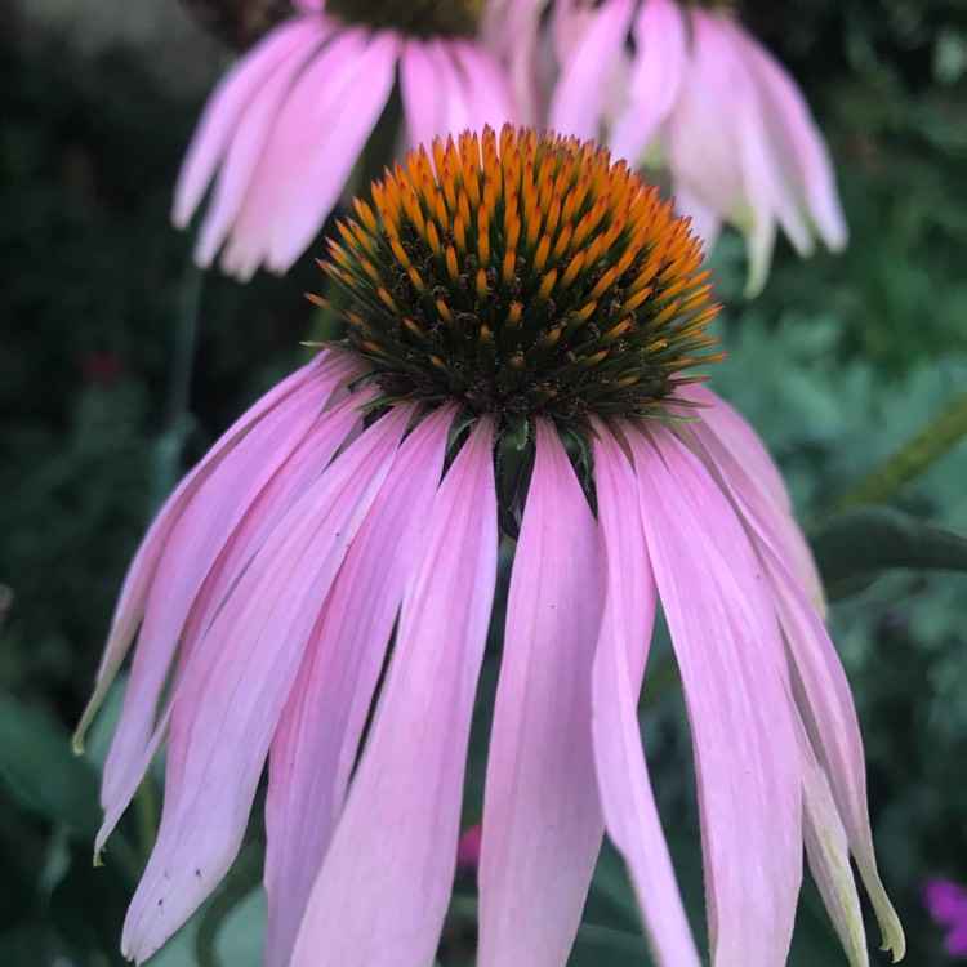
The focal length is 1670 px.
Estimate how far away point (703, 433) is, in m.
0.145
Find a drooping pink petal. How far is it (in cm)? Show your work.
Position in the image: (210, 576)
Opposite edges: (94, 847), (353, 399)
Size in the image = sqrt((353 - 94)^2 + (847 - 399)^2) = 517 px
True size ≈ 4.1 cm
Distance = focal length * true size / size in the image = 1670 * 4.1 / 517 = 13.2 cm
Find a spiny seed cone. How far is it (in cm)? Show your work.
Position in the image: (524, 281)
Opposite edges: (330, 246), (713, 316)
Size in the image = sqrt((713 - 330)^2 + (316 - 246)^2) = 389 px
True size ≈ 3.3 cm
Distance = focal length * true size / size in the image = 1670 * 3.3 / 389 = 14.2 cm
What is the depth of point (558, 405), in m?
0.139
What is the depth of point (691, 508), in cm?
13.3
